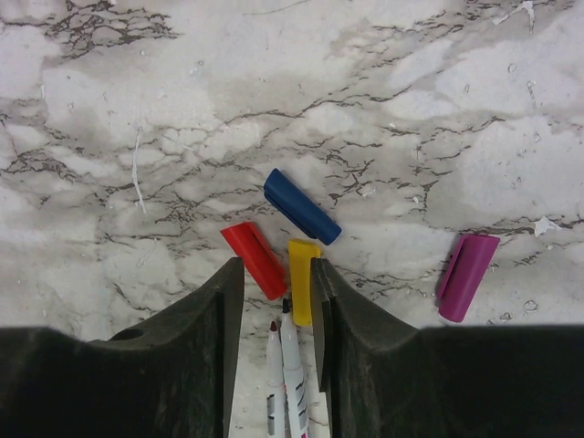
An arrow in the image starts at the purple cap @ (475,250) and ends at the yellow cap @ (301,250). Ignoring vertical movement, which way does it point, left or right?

Left

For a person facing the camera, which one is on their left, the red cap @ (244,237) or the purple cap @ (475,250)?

The purple cap

